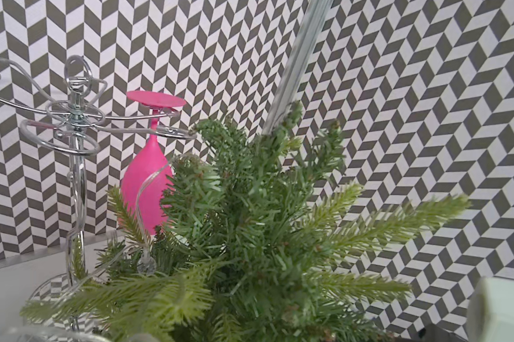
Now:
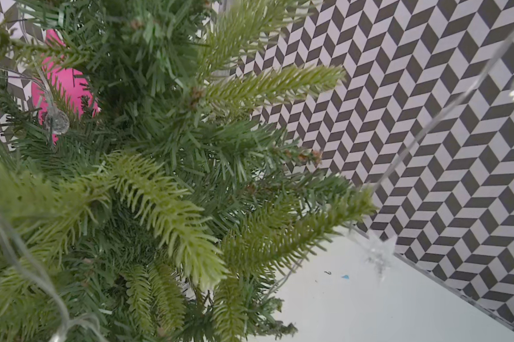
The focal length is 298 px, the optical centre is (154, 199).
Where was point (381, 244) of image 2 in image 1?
out of view
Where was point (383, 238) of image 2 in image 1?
out of view
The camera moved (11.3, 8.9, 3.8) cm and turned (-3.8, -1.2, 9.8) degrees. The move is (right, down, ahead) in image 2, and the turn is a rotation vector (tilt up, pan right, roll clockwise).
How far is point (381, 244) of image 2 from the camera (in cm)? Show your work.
In image 1: out of view, so can't triangulate
Depth: about 53.2 cm
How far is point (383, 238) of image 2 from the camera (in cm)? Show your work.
In image 1: out of view, so can't triangulate
Depth: about 56.5 cm
